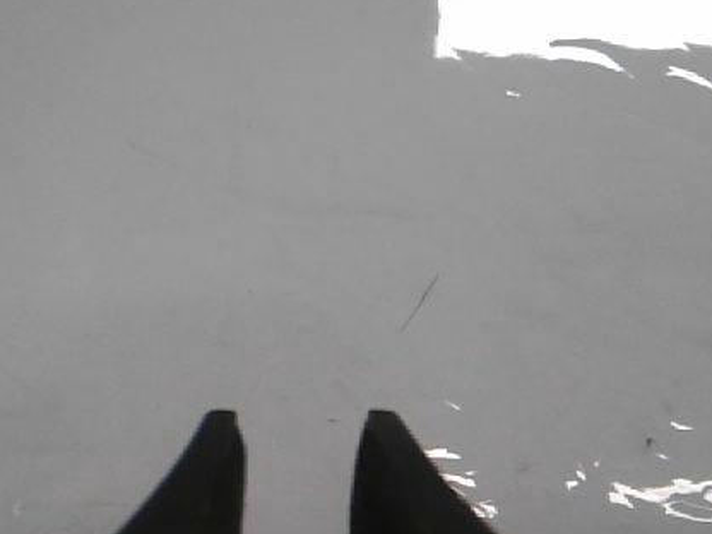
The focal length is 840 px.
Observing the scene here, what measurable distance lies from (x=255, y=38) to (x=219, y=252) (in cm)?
6.2

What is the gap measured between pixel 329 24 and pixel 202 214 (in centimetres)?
6.5

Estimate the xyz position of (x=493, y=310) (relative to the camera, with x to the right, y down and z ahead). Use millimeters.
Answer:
(36, 11, 223)

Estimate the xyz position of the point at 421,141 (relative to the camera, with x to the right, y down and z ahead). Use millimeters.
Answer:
(18, -34, 231)

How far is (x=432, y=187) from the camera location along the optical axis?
22.9cm

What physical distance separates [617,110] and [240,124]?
0.102 m

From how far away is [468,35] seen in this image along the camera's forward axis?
0.774ft

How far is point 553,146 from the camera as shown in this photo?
0.230 meters

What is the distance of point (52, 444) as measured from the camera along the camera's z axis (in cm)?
22.0

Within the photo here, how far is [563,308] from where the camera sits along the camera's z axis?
22.3 cm

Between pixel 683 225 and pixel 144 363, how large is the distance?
146mm

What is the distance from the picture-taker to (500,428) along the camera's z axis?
0.219m

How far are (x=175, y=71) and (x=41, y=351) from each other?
0.281ft

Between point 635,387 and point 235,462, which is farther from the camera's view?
point 635,387

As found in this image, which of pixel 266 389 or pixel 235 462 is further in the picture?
pixel 266 389

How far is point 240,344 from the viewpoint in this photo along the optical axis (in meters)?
0.223

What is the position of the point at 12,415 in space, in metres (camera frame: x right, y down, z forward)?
(-0.091, 0.039, 0.221)

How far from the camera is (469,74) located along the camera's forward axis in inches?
9.21

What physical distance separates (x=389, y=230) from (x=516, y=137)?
0.043 meters

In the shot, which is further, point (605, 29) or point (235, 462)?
point (605, 29)

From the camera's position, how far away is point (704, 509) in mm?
215
